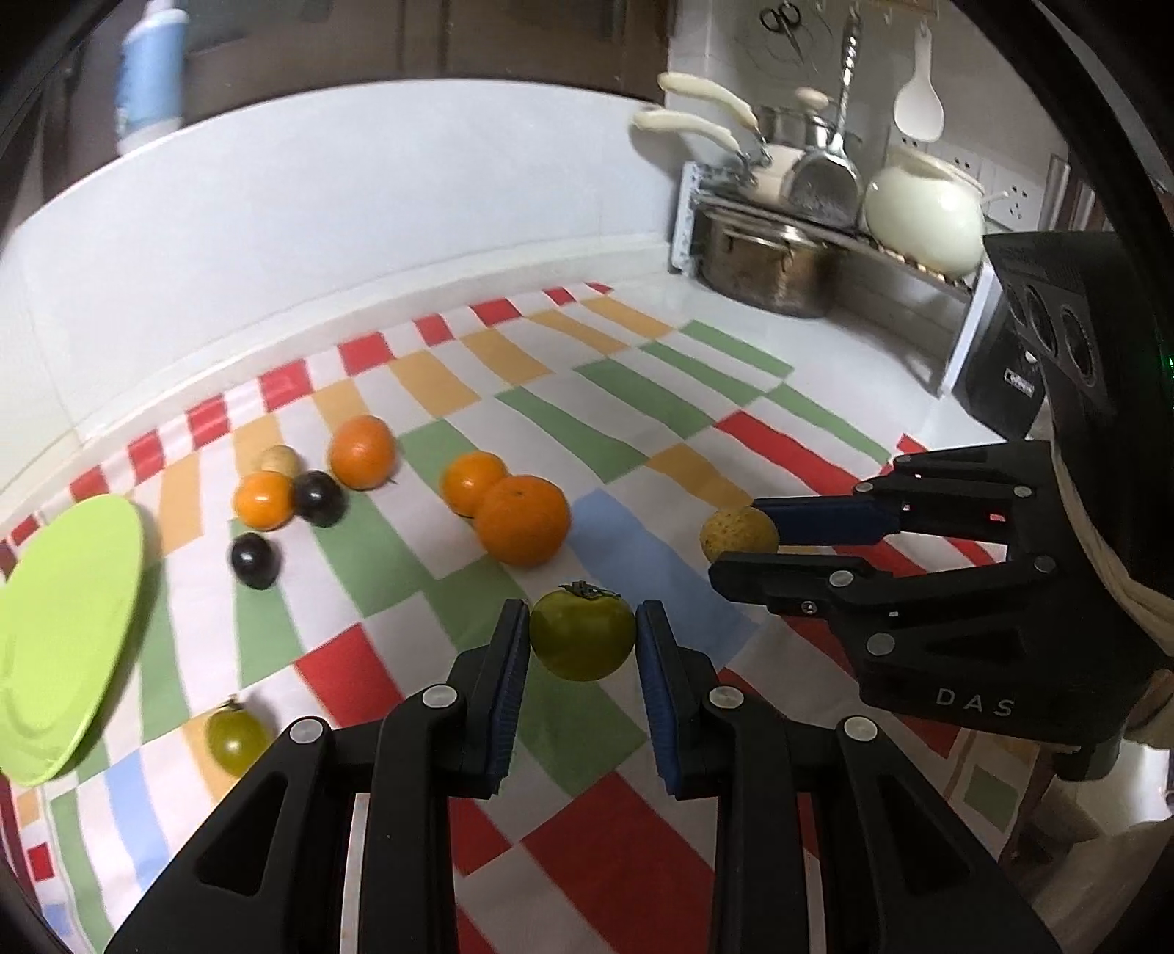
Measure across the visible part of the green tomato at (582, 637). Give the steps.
Physical size ≈ 2.9 cm
Endpoints: (582, 580), (582, 682)
Size in the image = 682 - 580 = 102 px
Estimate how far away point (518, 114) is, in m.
0.31
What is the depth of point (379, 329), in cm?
34.7
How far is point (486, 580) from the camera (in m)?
0.19
